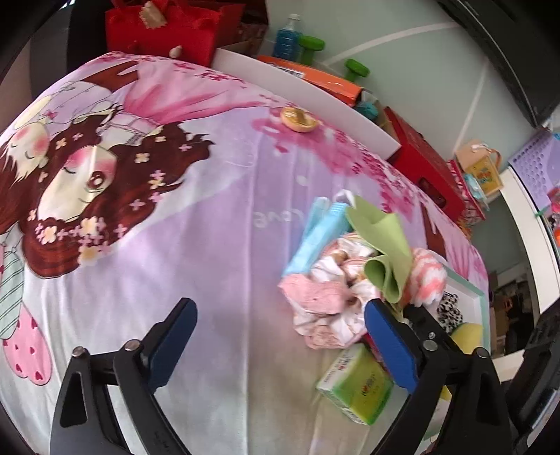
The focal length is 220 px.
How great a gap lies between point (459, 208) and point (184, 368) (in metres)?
0.75

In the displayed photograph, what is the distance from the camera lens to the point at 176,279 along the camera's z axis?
12.9 centimetres

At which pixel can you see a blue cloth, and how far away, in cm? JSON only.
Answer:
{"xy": [315, 238], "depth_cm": 16.3}

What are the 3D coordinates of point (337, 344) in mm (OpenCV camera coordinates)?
(37, 66, 122)

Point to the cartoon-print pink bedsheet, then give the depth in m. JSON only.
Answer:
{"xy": [175, 245], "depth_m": 0.139}

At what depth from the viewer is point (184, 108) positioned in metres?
0.20

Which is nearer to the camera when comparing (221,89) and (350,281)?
(350,281)

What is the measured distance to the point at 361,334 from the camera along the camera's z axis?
4.59 inches

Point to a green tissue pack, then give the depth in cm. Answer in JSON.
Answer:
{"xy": [357, 385], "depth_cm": 12.5}

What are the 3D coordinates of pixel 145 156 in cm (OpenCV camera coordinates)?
(-12.1, -7.6, 15.6)

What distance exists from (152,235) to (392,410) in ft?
0.90

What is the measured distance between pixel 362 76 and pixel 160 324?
697 millimetres

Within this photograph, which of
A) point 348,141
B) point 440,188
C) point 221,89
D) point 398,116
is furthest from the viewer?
point 398,116

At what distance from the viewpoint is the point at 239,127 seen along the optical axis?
0.22m

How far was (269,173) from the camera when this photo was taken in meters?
0.21

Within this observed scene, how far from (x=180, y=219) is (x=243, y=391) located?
5.07 inches

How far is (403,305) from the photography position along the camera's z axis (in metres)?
0.13

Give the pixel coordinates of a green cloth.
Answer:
(385, 252)

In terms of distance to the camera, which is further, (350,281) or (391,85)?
(391,85)

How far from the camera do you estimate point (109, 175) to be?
0.436ft

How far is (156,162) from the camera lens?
0.521 ft

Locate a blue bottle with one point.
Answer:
(289, 39)
